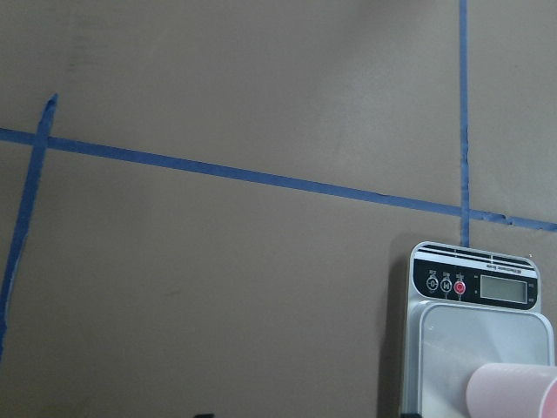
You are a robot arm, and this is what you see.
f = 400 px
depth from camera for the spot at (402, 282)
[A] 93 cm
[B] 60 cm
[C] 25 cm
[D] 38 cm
D
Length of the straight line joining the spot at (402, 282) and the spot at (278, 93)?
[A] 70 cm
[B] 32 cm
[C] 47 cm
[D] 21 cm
D
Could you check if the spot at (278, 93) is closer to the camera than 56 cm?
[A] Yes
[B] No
A
